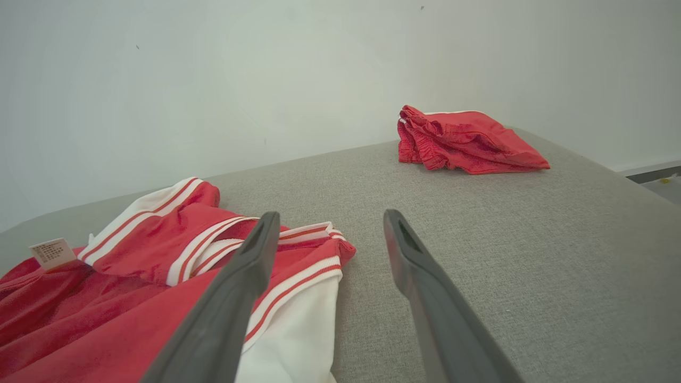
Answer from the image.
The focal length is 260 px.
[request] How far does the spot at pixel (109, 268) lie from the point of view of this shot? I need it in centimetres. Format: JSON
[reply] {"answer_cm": 20.7}
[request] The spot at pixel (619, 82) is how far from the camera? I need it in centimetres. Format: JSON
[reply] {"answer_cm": 58.1}
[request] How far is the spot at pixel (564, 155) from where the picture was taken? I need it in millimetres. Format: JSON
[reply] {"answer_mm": 342}
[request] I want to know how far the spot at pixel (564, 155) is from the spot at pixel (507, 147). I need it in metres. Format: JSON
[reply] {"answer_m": 0.122}
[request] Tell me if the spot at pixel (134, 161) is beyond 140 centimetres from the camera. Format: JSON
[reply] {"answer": false}
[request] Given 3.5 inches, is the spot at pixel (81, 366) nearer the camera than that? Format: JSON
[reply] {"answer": false}
